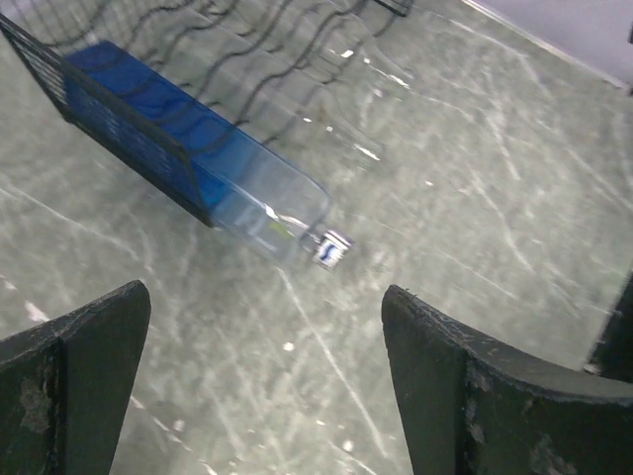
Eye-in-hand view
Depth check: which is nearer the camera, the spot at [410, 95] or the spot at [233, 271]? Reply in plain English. Between the spot at [410, 95] and the spot at [233, 271], the one closer to the camera is the spot at [233, 271].
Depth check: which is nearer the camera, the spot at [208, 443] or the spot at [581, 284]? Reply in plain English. Between the spot at [208, 443] and the spot at [581, 284], the one closer to the camera is the spot at [208, 443].
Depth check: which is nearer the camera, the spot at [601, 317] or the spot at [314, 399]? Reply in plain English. Between the spot at [601, 317] and the spot at [314, 399], the one closer to the camera is the spot at [314, 399].
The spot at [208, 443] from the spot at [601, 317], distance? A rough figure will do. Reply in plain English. Between the spot at [208, 443] and the spot at [601, 317], the distance is 38 cm.
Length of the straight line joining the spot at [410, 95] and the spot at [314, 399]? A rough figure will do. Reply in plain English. The vector from the spot at [410, 95] to the spot at [314, 399] has a length of 35 cm.
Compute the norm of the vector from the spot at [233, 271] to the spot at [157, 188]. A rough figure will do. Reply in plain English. Measured in 3D, the distance from the spot at [233, 271] to the spot at [157, 188] is 12 cm.
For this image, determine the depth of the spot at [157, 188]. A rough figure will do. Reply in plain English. Seen from the camera, the spot at [157, 188] lies at a depth of 42 cm.
